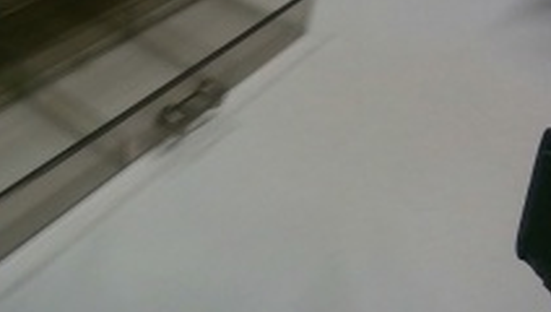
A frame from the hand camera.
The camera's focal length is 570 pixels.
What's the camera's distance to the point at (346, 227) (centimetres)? 23.0 cm
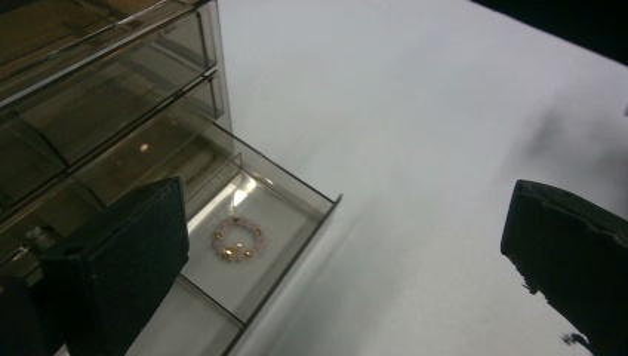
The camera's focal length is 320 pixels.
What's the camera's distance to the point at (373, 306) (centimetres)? 17.4 cm
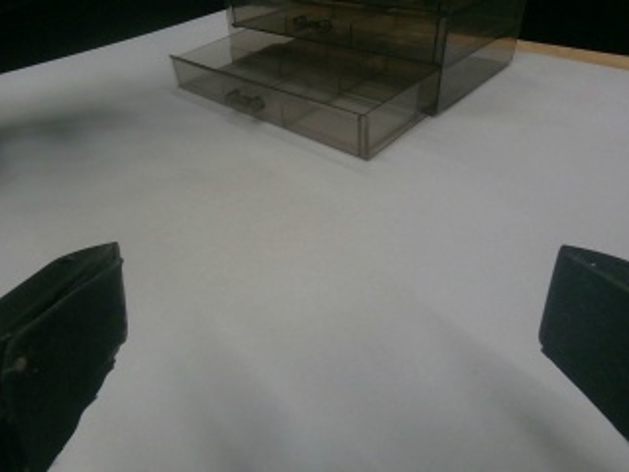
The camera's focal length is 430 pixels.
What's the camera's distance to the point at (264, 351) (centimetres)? 17.5 cm
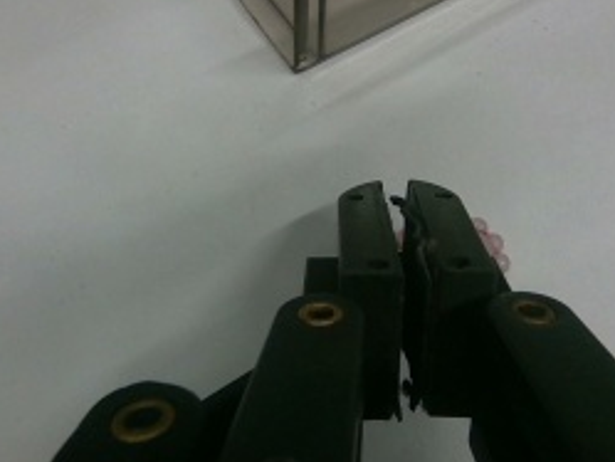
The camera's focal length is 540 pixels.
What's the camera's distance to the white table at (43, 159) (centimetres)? 12.4 cm
